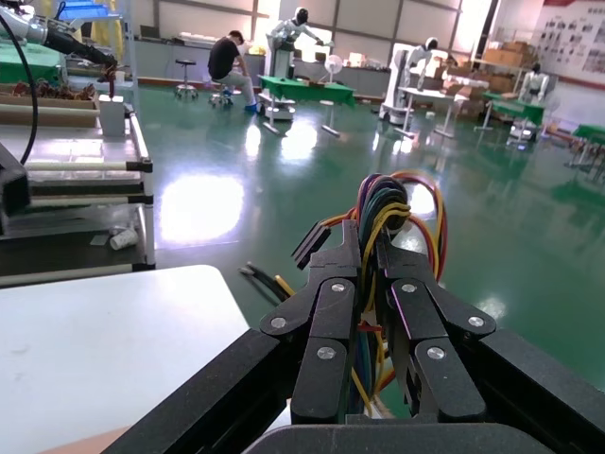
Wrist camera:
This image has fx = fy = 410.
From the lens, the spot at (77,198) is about 134.1 cm away.
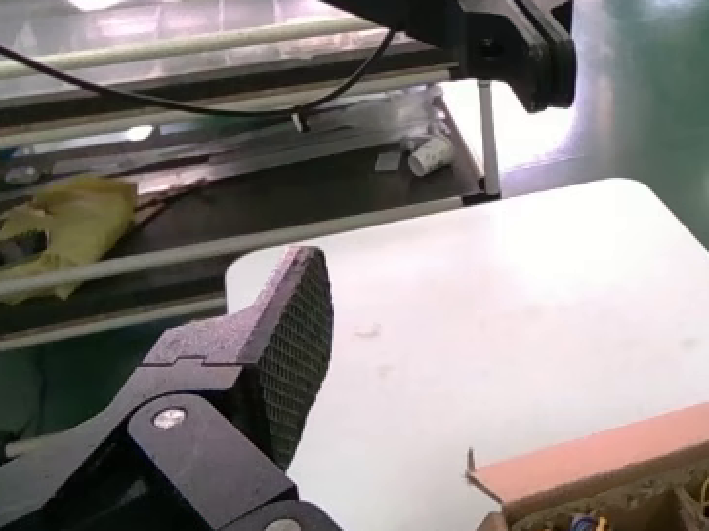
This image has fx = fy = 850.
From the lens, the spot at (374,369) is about 94.3 cm away.
